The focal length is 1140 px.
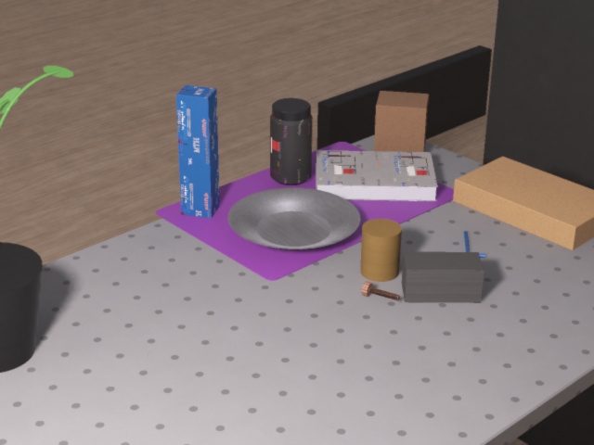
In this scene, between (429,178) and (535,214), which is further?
(429,178)

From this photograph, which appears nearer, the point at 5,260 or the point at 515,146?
the point at 5,260

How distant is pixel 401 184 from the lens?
1.70 metres

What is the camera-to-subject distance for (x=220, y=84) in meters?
4.15

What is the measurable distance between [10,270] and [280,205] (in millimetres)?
486

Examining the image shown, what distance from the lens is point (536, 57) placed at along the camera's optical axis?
6.656 ft

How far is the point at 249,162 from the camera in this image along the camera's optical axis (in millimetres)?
3560

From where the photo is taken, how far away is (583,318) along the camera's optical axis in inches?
56.06

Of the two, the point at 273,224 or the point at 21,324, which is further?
the point at 273,224

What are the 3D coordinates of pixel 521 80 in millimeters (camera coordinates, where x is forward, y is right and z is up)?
(2071, 408, 259)

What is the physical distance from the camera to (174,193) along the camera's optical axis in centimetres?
336.7

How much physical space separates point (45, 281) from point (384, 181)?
526 mm

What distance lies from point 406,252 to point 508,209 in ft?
0.78

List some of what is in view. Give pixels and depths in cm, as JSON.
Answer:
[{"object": "block", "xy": [442, 277], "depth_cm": 143.5}, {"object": "box", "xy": [401, 121], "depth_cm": 180.1}]

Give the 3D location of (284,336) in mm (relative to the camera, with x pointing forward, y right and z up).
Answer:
(1381, -15, -139)

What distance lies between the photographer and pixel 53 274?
1504 millimetres

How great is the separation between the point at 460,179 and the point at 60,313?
62.6cm

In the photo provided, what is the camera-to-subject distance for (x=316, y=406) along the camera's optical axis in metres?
1.26
